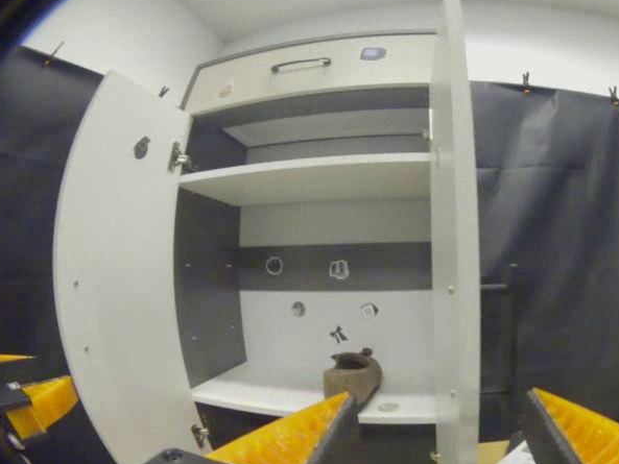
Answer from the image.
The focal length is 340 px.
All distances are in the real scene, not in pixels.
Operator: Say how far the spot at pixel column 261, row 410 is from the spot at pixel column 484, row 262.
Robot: Approximately 78.9 cm.
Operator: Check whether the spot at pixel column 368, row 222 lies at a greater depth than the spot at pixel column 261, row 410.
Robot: Yes.
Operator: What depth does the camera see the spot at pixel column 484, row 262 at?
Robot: Approximately 90.5 cm.
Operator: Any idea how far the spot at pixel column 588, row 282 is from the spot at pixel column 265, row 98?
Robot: Approximately 106.7 cm.
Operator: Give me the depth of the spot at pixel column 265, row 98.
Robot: Approximately 57.8 cm.
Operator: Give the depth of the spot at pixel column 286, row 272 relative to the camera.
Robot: Approximately 81.2 cm.
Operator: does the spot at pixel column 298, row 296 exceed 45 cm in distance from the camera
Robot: Yes.
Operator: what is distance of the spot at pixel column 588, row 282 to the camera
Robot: Approximately 75.8 cm.
